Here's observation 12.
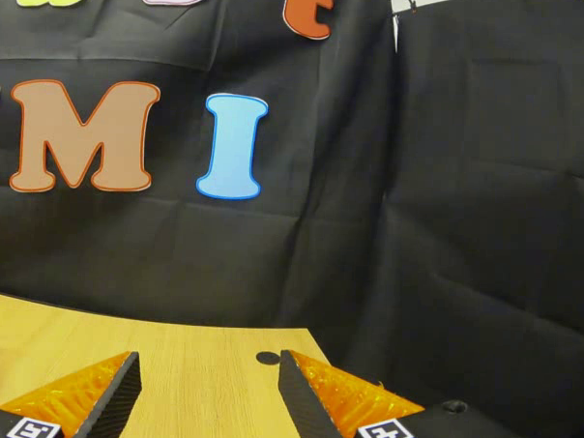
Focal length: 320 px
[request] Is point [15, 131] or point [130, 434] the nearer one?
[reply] point [130, 434]
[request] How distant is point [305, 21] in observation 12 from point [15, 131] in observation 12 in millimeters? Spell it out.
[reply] eight hundred forty-six millimetres
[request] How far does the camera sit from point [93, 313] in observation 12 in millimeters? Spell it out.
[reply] six hundred eighty-five millimetres
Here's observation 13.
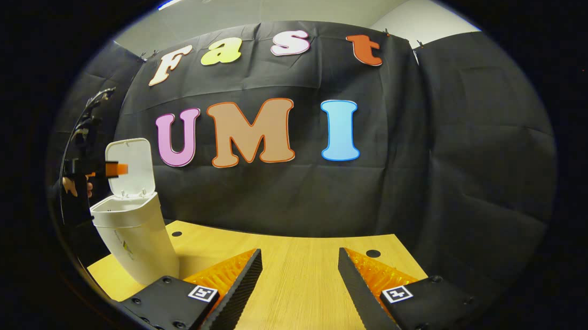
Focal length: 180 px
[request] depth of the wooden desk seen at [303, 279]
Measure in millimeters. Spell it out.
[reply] three hundred ninety-one millimetres
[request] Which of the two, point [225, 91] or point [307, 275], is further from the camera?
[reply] point [225, 91]
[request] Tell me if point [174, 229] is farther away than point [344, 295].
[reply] yes
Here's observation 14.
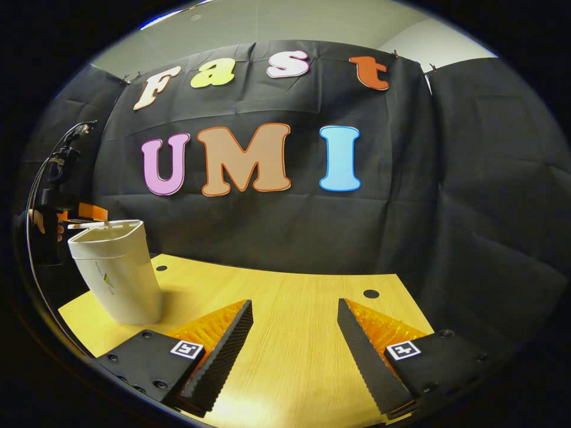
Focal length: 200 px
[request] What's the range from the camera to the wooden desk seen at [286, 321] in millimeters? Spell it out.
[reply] four hundred thirty-three millimetres
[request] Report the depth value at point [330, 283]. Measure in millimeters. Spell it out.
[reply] six hundred fifty-five millimetres
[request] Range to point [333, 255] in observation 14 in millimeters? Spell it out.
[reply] seven hundred eighty-four millimetres
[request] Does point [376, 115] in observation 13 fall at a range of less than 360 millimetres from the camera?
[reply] no
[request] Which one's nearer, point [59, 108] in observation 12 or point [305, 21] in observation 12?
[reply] point [59, 108] in observation 12
